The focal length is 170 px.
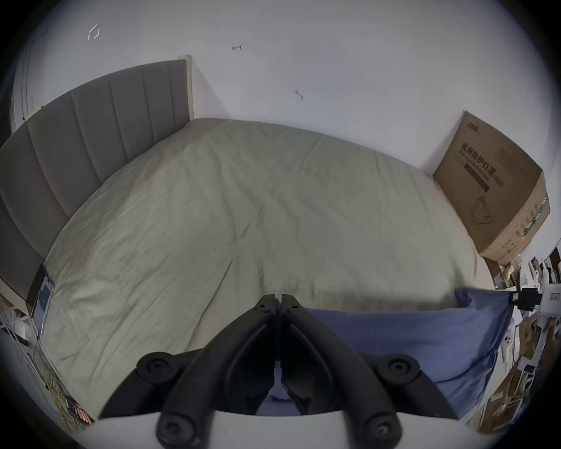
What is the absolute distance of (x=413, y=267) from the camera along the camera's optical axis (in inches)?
12.51

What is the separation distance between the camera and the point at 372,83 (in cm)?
55.7

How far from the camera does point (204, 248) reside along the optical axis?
28.8cm

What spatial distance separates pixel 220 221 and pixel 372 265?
0.317m

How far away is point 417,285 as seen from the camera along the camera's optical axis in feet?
0.942

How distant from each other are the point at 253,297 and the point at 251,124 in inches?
30.81

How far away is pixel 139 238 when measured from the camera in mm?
275

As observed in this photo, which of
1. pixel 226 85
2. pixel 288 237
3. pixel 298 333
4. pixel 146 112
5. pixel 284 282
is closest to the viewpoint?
pixel 298 333

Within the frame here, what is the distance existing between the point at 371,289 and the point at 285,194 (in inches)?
11.04

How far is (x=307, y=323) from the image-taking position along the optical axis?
7.6cm

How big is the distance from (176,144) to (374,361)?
2.531 ft

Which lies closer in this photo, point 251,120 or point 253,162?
point 253,162

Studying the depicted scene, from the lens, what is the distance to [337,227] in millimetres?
365

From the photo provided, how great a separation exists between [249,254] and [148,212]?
0.260 meters

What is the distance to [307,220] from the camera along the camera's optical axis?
36.5 cm

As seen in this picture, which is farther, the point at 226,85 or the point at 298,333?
the point at 226,85

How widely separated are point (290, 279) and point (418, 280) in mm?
296

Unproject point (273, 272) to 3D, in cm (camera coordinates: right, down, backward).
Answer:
(-1.1, 7.9, -27.8)

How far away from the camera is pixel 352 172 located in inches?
21.52

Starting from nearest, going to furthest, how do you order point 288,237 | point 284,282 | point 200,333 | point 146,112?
1. point 200,333
2. point 284,282
3. point 288,237
4. point 146,112

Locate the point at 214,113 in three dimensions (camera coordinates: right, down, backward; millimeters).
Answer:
(-368, -620, -791)

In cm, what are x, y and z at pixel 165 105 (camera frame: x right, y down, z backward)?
(-51.8, -53.6, -54.2)

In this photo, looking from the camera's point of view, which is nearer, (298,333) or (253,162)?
(298,333)
